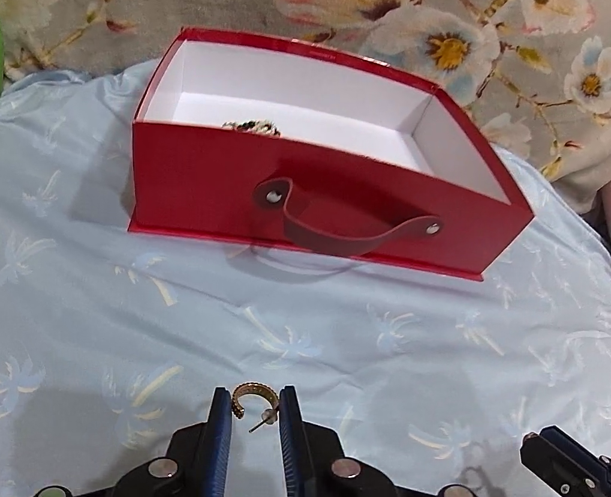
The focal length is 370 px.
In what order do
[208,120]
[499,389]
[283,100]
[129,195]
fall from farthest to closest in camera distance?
[283,100], [208,120], [129,195], [499,389]

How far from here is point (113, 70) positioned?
16.84 inches

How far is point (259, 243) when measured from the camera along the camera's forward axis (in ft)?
0.895

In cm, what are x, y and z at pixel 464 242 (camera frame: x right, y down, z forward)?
(13.8, -0.8, 30.1)

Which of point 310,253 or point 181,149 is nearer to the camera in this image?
point 181,149

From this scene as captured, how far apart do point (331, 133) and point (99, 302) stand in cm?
32.3

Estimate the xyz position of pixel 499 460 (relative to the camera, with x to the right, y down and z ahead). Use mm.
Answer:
(139, 135, 196)

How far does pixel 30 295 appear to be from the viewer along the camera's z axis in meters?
0.180

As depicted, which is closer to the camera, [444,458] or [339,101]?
[444,458]

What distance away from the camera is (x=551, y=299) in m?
0.377

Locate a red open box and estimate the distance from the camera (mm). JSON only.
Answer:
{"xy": [313, 193], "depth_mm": 248}

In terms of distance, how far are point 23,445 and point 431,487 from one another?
22.1cm

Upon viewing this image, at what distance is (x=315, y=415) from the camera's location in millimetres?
186

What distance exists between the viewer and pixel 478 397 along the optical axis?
23.2 cm

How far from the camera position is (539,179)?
22.96 inches

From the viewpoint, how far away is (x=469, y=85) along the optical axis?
52.1cm

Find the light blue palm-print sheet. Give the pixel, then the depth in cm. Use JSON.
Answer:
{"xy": [73, 302], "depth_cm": 18.7}

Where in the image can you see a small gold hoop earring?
(250, 395)

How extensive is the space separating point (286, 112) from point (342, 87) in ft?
0.254

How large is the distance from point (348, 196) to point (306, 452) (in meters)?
0.198
